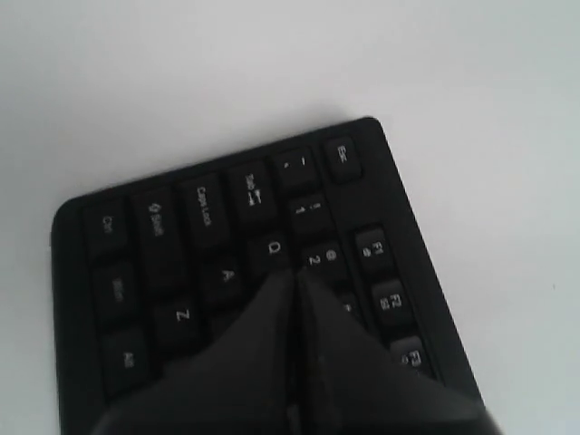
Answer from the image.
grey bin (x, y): no grey bin in view
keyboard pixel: (x=204, y=213)
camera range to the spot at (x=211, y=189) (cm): 17.5
